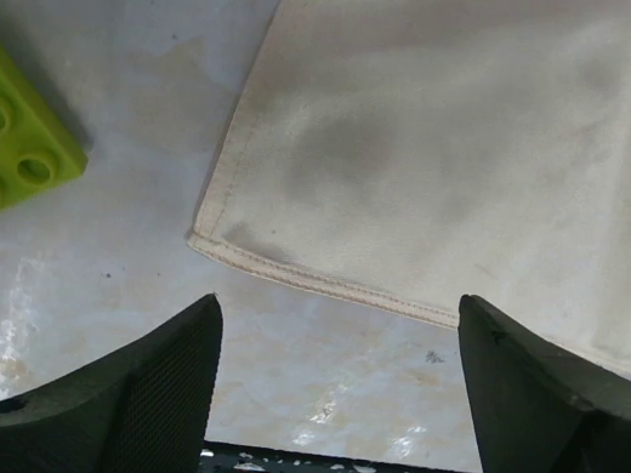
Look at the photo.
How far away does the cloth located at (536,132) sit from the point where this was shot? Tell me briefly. Maybe 18 centimeters.
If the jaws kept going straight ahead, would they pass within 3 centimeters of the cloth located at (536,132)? No.
